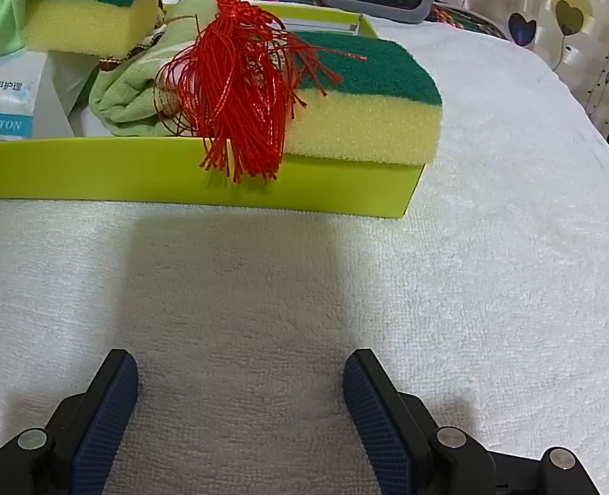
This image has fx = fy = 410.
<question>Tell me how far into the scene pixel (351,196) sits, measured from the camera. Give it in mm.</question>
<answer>152 mm</answer>
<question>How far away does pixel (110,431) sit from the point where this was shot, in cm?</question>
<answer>8.4 cm</answer>
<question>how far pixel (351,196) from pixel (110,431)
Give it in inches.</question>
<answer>4.5 in</answer>
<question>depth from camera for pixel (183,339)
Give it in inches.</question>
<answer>4.8 in</answer>
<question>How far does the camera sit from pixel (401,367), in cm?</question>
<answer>12.5 cm</answer>
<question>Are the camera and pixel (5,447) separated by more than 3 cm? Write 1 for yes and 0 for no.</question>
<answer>1</answer>
